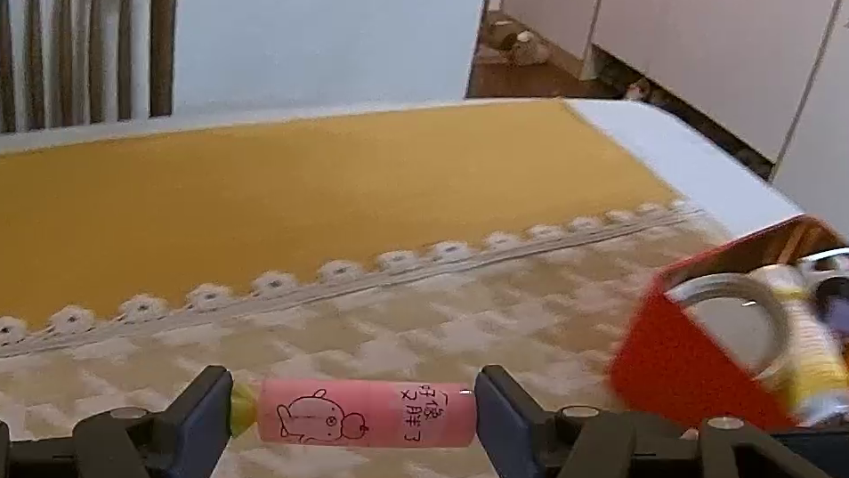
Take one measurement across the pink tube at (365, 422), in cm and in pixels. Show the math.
Actual size ≈ 1.5 cm
Edge pixels: (365, 446), (367, 381)
Size in pixels = √((367 - 365)² + (446 - 381)²) = 65 px
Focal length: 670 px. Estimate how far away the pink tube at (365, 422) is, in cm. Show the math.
Distance from the camera = focal length × actual size / size in pixels = 670 × 1.5 / 65 = 15.5 cm
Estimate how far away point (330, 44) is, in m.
1.245
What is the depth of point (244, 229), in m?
0.382
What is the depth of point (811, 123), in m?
1.727
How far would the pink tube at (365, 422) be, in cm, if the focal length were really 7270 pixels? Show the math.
Distance from the camera = focal length × actual size / size in pixels = 7270 × 1.5 / 65 = 167.8 cm
